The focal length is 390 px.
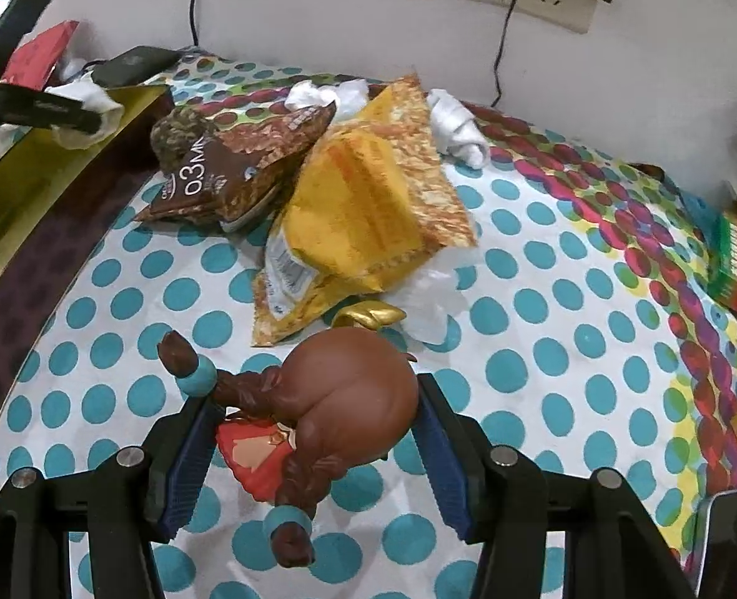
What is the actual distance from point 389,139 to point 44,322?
240 millimetres

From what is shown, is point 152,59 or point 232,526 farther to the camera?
point 152,59

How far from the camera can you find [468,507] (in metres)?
0.068

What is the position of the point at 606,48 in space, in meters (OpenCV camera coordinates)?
(0.233, -0.224, 0.249)

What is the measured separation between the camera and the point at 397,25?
1.047ft

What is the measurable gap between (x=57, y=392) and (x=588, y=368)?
312 millimetres

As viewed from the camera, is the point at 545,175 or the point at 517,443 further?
the point at 545,175

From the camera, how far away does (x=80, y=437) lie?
0.155m

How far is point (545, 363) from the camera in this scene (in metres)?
0.199

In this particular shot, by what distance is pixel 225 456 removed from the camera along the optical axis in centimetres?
9.4

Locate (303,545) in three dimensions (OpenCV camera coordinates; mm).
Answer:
(-12, 52, 68)

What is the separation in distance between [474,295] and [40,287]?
273 mm

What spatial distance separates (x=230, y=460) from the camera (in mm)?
93

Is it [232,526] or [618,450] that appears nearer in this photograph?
[232,526]

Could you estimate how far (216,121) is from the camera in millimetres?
319

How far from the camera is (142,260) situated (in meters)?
0.224

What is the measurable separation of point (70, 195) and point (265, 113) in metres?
0.203
